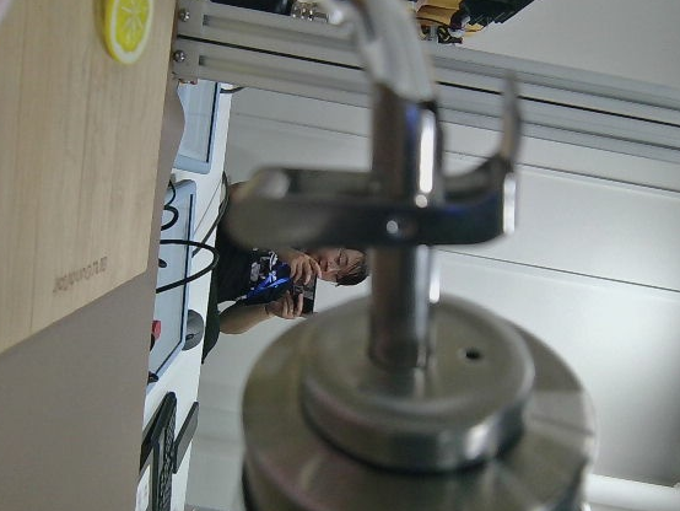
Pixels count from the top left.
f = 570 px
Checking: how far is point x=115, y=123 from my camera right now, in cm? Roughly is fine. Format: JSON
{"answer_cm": 37}
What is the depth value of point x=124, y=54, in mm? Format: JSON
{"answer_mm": 349}
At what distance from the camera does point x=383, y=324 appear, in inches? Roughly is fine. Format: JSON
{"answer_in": 6}
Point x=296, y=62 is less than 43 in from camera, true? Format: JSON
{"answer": true}
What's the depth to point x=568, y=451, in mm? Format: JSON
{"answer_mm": 139}
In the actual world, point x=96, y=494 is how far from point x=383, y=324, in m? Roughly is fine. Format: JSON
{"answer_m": 0.45}
